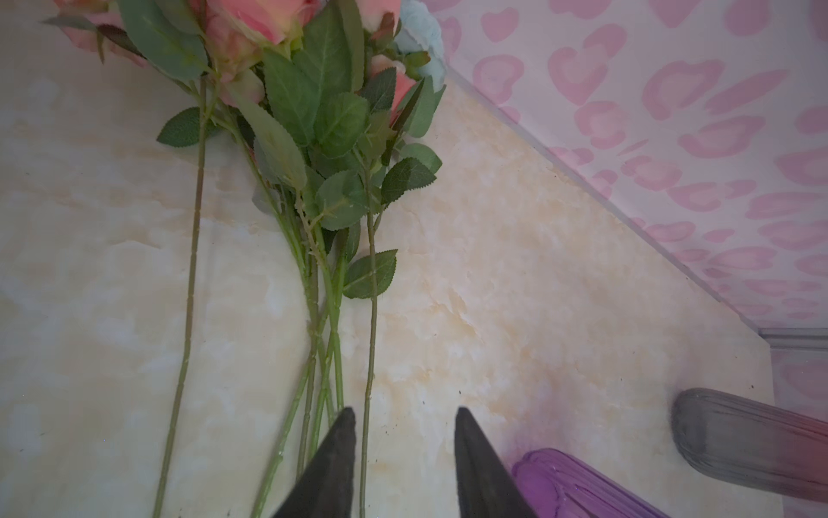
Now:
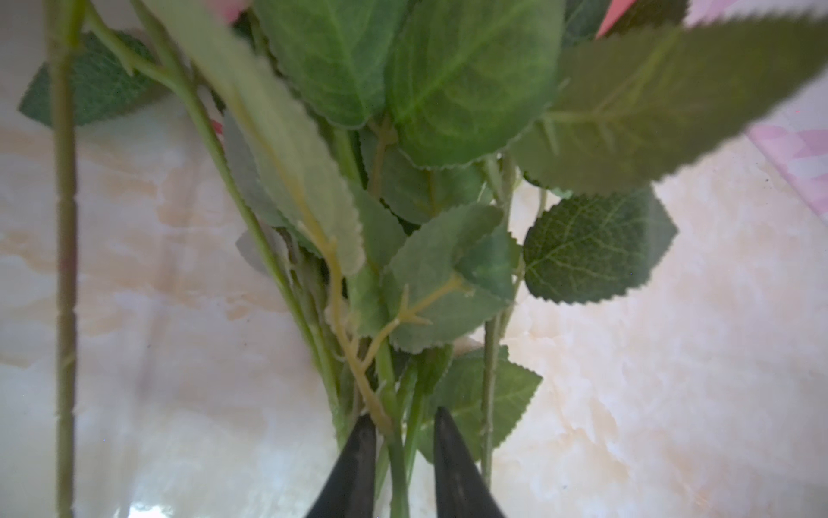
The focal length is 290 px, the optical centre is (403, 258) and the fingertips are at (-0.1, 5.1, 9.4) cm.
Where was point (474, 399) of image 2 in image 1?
[370, 269]
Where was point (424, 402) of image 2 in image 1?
[344, 267]
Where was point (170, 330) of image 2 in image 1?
[223, 236]
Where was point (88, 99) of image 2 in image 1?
[192, 135]
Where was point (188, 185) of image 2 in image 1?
[229, 172]
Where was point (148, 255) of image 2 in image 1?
[212, 203]
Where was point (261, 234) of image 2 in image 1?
[264, 193]
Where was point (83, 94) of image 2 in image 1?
[190, 133]
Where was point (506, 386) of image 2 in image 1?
[380, 260]
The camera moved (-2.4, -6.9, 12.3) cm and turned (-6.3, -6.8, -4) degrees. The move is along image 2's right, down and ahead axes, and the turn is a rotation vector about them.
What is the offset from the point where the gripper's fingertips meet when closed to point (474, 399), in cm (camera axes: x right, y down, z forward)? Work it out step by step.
In image 1: (370, 269)
Lens distortion: small
Corrected for the turn = (370, 269) rotated by (6.3, 6.8, 4) degrees = (405, 236)
Shift in y = 236 − 399 = -163 px
Pixels from centre = 236 − 258 = -22 px
Depth = (focal length × move down − pixels from centre × move ahead) / shift = (290 × (-6.9) − (-22) × 12.3) / (-163) = (-2001 − (-270.6)) / (-163) = -1730.4 / (-163) = 10.6 cm
Right of the camera ≈ 2.6 cm
Down from the camera ≈ 4.8 cm
From the fingertips = (right, down, depth) − fingertips = (2.6, 4.8, 10.6) − (-0.1, 5.1, 9.4) = (2.7, -0.3, 1.2) cm
Between the fingers? maybe
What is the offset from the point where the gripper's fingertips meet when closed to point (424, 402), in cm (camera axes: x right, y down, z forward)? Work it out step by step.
In image 1: (344, 267)
Lens distortion: small
Corrected for the turn = (344, 267) rotated by (6.3, 6.8, 4) degrees = (380, 232)
Shift in y = 232 − 402 = -170 px
Pixels from centre = 232 − 258 = -26 px
Depth = (focal length × move down − pixels from centre × move ahead) / shift = (290 × (-6.9) − (-26) × 12.3) / (-170) = (-2001 − (-319.8)) / (-170) = -1681.2 / (-170) = 9.9 cm
Right of the camera ≈ 0.7 cm
Down from the camera ≈ 4.6 cm
From the fingertips = (right, down, depth) − fingertips = (0.7, 4.6, 9.9) − (-0.1, 5.1, 9.4) = (0.8, -0.5, 0.5) cm
Between the fingers? maybe
